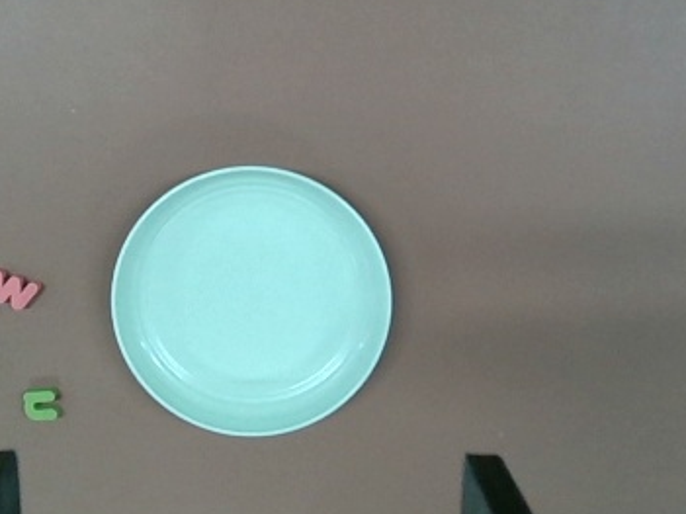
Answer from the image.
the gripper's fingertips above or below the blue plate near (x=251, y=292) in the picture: below
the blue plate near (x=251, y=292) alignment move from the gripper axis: left by 20mm, down by 56mm
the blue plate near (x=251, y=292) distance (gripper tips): 396mm
